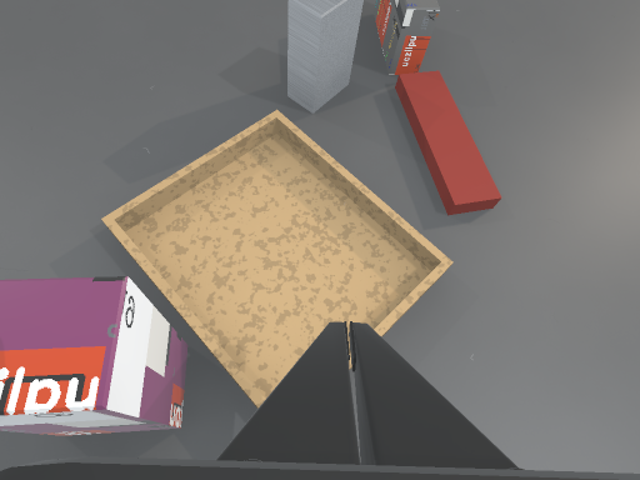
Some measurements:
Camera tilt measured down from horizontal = 62 deg
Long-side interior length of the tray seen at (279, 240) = 110 mm
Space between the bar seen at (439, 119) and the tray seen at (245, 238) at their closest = 30 mm
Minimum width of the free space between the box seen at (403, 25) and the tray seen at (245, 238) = 83 mm
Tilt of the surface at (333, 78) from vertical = 0 deg
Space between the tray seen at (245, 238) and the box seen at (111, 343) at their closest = 5 mm
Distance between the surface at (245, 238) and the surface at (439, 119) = 127 mm
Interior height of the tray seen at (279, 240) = 12 mm
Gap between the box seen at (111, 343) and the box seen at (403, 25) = 196 mm
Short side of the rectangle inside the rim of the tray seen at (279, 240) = 93 mm
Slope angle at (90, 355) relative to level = 0 deg
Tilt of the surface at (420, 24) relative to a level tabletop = 90 deg
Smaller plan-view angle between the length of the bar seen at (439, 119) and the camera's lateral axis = 78 deg
